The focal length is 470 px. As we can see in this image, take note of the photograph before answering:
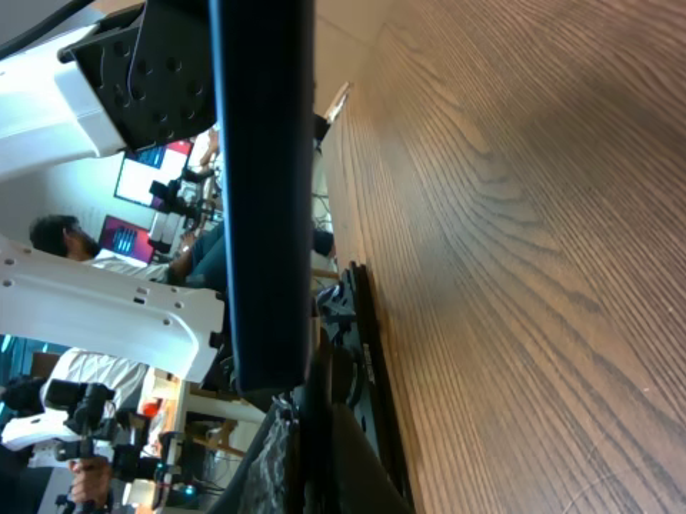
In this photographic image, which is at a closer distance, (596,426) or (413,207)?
(596,426)

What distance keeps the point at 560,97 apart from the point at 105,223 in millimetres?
2947

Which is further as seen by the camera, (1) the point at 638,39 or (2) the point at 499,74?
(2) the point at 499,74

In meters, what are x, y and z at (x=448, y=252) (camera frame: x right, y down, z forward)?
(0.094, -0.005, 0.422)

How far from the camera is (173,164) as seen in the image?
277.4cm

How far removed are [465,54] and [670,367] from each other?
15.20 inches

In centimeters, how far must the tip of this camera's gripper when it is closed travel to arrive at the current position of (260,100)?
7.1

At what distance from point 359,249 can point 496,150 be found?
23.4 cm

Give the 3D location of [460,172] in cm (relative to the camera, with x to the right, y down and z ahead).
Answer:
(11.1, -8.0, 44.2)

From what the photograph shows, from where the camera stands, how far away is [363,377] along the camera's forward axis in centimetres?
43.7

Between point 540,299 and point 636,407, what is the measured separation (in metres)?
0.09

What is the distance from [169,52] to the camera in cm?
21.0

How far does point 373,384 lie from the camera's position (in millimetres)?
433

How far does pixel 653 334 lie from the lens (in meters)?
0.24

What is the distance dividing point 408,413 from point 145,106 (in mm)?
316

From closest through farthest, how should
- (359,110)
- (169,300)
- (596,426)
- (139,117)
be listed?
(139,117)
(596,426)
(169,300)
(359,110)

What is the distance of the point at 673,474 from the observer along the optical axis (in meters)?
0.22

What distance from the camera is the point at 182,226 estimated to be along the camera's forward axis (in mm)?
2496

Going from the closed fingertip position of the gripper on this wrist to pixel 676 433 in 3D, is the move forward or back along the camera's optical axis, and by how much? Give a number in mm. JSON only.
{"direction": "forward", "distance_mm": 127}

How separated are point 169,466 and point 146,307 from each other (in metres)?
1.34

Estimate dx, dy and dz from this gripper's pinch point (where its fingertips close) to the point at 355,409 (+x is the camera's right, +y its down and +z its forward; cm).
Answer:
(1.5, 10.5, 33.1)

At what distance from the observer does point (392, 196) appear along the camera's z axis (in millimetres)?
557

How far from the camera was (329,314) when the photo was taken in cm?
51.4

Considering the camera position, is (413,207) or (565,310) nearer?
(565,310)

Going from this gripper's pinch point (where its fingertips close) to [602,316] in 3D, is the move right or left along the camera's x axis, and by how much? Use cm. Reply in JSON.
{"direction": "right", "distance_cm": 15.3}

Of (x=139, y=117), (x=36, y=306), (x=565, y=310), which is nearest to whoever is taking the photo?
(x=139, y=117)

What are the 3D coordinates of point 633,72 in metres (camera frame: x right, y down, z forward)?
(0.188, -0.120, 0.304)
